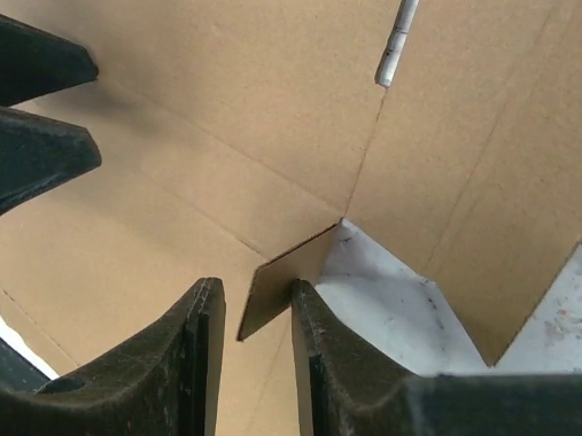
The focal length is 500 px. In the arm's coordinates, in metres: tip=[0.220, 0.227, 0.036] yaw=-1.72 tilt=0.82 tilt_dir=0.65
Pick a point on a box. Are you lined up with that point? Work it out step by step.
Box: pixel (488, 160)
Spot straight below the gripper: (300, 263)
Offset right in the picture ≈ 0.054 m
Offset up in the picture ≈ 0.042 m
Picture right, in the arm's axes = (cos(yaw), sin(yaw)) = (cos(-1.72), sin(-1.72)) = (-0.149, -0.989)
Picture up, in the arm's axes = (-sin(yaw), cos(yaw)) = (0.989, -0.149)
Move = offset right * picture right + offset up * picture up = 0.054 * (-0.149, -0.989) + 0.042 * (0.989, -0.149) = (0.033, -0.060) m
Goal = tip + move = (0.220, 0.227) + (0.033, -0.060) = (0.253, 0.167) m
Length of the move = sqrt(0.033^2 + (-0.060)^2) = 0.068 m
Lined up (within 0.02 m)? 0.068 >= 0.02, so no
